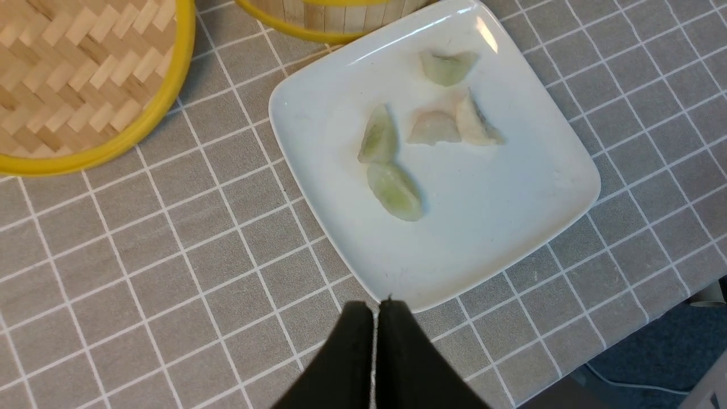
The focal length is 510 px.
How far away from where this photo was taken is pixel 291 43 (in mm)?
471

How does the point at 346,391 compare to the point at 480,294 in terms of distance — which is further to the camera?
the point at 480,294

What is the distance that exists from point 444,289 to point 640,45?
1.037 feet

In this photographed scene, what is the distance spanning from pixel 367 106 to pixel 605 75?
0.23 meters

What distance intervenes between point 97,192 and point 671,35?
1.829ft

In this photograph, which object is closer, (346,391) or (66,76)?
(346,391)

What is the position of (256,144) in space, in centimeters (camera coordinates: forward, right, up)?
(44.8, -9.6, 5.8)

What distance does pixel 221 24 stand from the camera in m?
0.47

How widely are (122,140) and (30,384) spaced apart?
201 mm

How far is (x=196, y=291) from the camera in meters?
0.42

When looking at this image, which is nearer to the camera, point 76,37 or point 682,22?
point 76,37

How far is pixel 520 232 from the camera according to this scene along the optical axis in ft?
1.48

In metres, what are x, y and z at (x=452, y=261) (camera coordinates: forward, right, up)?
(0.441, 0.075, -0.044)

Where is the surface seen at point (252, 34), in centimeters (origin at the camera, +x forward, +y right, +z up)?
(46.9, -10.3, 16.1)

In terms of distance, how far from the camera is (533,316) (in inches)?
17.43

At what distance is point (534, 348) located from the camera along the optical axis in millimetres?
437

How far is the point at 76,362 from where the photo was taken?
1.306 ft

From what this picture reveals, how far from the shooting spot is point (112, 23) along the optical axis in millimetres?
429

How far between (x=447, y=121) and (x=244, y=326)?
24.5 cm

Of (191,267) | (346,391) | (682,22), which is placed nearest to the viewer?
(346,391)

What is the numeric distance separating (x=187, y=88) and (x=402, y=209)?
217 mm

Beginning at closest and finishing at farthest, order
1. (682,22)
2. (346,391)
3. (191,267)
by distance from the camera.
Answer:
(346,391)
(191,267)
(682,22)

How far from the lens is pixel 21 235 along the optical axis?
0.41 meters
